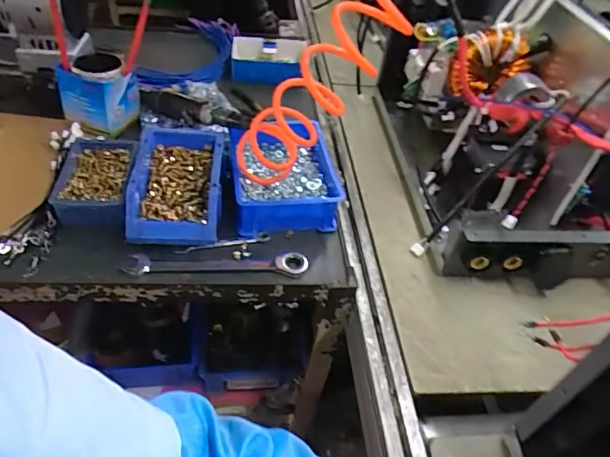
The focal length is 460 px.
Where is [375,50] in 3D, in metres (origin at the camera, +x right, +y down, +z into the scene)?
(0.185, -0.472, 1.226)

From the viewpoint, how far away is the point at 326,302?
60.9cm

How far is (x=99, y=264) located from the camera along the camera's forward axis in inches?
23.01

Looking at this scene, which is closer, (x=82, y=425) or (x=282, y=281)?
(x=82, y=425)

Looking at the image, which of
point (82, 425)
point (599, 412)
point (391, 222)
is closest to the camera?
point (82, 425)

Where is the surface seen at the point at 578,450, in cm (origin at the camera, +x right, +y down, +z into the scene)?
(24.4, 19.9, 42.2)

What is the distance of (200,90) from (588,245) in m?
0.647

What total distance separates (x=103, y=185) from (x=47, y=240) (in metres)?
0.104

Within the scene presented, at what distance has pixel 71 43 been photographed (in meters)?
0.821

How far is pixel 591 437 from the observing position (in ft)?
1.325

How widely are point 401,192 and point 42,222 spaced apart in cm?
54.8

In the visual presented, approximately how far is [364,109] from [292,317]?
0.452m

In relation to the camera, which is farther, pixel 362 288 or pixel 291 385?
pixel 291 385

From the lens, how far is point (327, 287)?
0.585 metres

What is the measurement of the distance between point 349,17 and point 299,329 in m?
0.624

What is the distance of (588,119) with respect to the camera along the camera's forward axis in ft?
1.841

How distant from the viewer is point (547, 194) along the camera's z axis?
686 millimetres

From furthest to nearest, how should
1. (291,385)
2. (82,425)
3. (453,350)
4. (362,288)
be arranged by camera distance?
(291,385)
(362,288)
(453,350)
(82,425)

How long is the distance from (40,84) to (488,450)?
2.872 ft

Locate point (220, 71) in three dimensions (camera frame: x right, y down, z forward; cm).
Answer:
(-17.6, -32.6, 94.8)

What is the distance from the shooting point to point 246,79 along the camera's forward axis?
0.963m

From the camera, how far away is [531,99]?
61.0 cm

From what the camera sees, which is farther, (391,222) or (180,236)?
(391,222)
